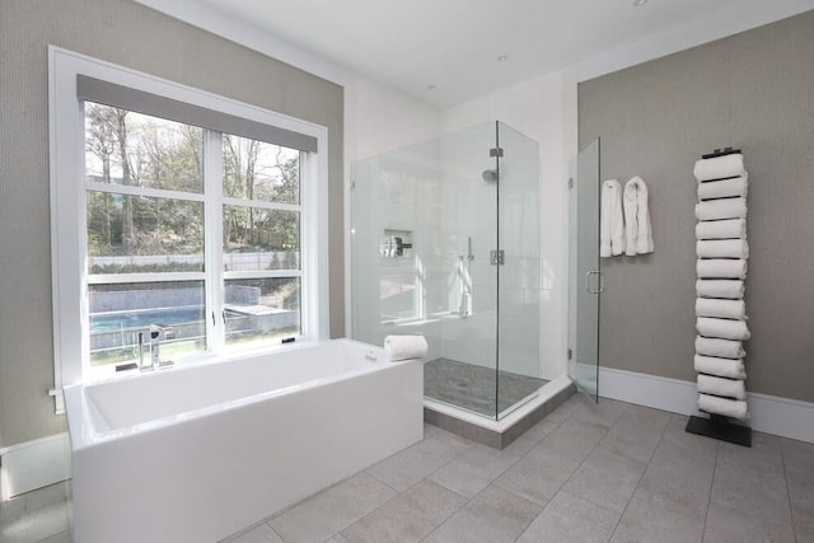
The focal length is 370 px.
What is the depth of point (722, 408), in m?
2.46
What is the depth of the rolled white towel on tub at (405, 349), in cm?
242.4
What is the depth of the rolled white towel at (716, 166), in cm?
246.3
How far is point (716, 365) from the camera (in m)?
2.47
